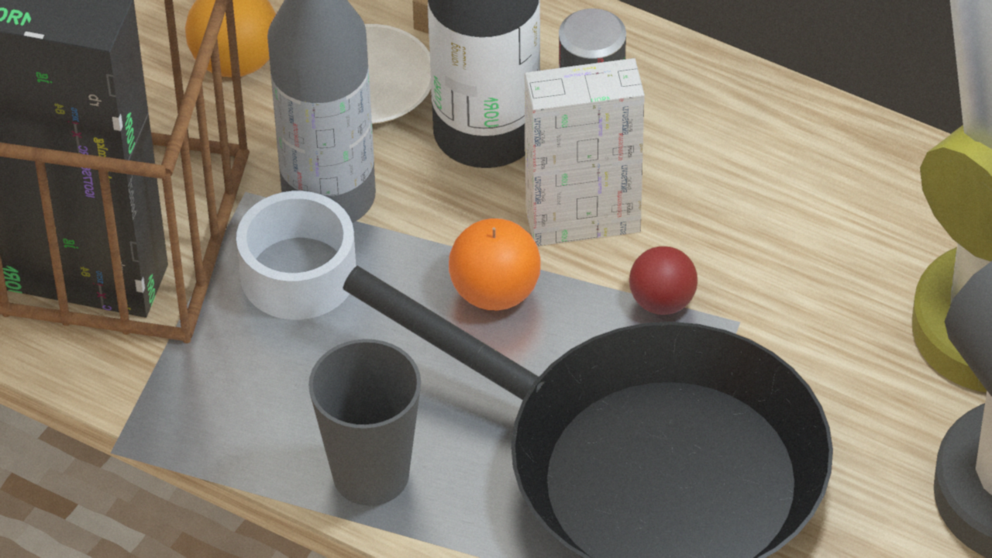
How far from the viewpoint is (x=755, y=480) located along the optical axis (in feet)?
9.159

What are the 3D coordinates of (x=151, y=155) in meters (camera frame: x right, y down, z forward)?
(-0.263, -0.094, 2.827)

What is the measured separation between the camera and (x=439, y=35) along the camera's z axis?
2.900 metres

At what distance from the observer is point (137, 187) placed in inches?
110.45

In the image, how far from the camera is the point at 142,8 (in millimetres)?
3114

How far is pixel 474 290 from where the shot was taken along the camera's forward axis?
2865 millimetres

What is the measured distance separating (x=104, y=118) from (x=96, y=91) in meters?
0.029

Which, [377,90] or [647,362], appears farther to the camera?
[377,90]

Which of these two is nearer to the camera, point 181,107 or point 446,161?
point 181,107

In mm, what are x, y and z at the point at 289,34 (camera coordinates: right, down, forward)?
(-157, -185, 2808)

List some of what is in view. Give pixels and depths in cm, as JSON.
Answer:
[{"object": "ball", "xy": [663, 280], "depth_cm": 285.9}, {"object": "cup", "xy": [366, 417], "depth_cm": 279.7}]

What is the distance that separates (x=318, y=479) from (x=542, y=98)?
33.6 cm

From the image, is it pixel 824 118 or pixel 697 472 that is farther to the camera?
pixel 824 118

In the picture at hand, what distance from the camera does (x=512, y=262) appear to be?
285.8 centimetres

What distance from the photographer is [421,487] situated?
2.797m

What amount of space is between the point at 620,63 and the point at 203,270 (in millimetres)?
365

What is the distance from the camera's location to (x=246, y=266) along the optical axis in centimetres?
287.9

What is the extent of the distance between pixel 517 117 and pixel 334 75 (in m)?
0.199
